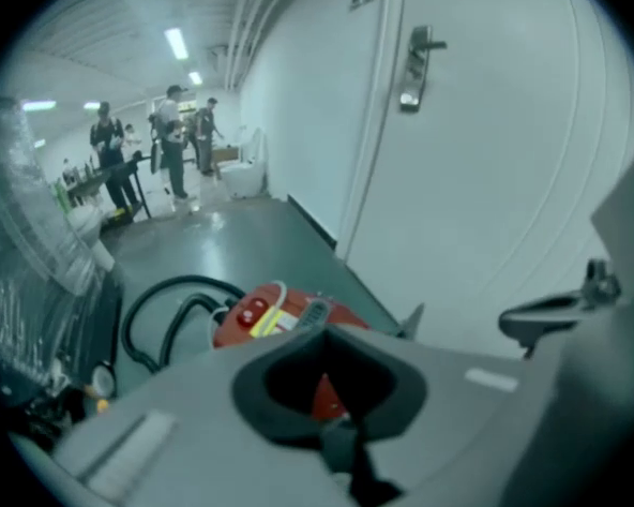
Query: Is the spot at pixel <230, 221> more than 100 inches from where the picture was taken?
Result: no
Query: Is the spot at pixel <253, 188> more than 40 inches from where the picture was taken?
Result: yes
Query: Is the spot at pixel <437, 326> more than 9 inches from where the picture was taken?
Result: yes
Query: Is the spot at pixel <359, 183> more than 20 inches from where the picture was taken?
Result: yes
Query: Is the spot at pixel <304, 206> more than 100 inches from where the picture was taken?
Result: no
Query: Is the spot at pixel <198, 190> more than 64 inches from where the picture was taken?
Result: yes
